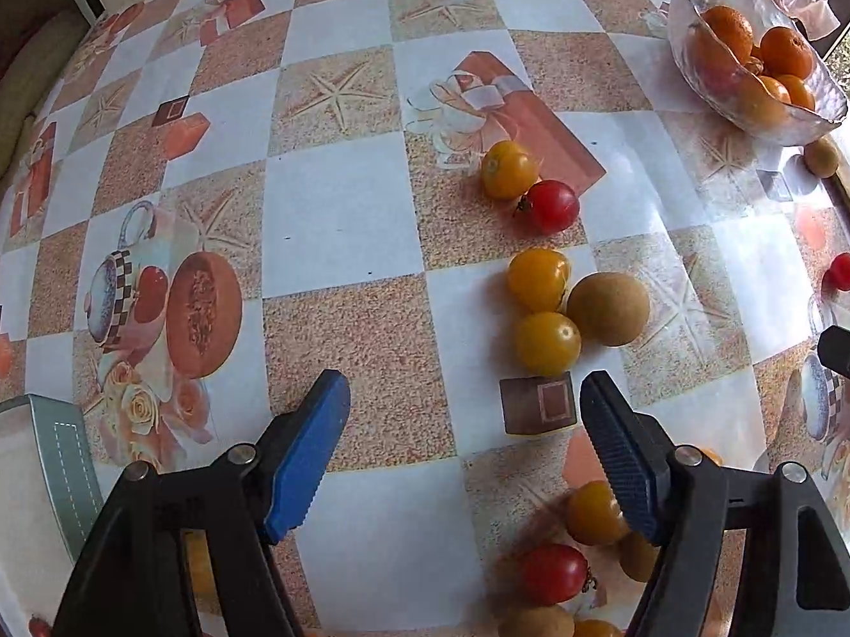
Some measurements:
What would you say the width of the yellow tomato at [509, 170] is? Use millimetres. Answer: 22
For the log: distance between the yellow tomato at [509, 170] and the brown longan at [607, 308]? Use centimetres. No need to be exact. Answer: 6
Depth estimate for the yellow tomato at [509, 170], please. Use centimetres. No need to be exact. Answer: 14
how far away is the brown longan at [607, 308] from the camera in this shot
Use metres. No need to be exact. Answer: 0.12
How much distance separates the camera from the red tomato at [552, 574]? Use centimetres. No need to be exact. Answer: 9
